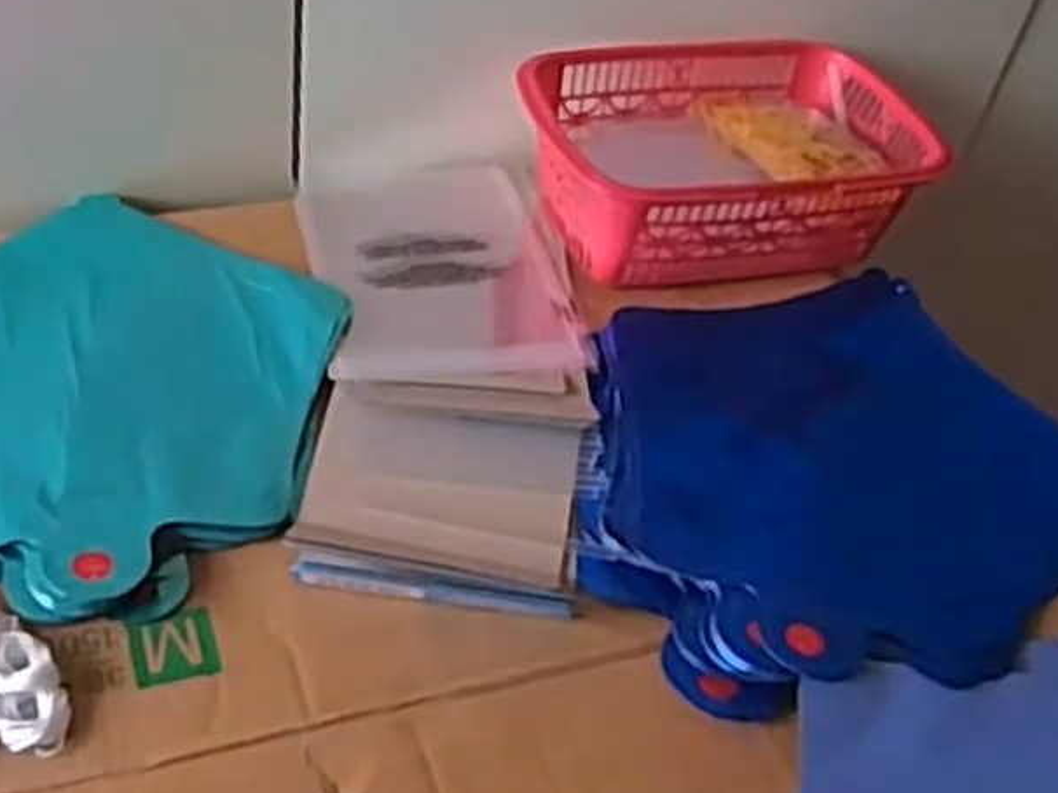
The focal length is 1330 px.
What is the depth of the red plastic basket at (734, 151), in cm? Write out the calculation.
Endpoints: (535, 179), (947, 148)
Actual size ≈ 22.8 cm
Size in pixels = sqrt((947 - 535)^2 + (179 - 148)^2) = 413 px
Distance = focal length * actual size / size in pixels = 1330 * 22.8 / 413 = 73.4 cm
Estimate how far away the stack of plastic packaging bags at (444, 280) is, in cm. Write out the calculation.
Endpoints: (314, 273), (565, 273)
Actual size ≈ 13.2 cm
Size in pixels = 565 - 314 = 251 px
Distance = focal length * actual size / size in pixels = 1330 * 13.2 / 251 = 69.9 cm
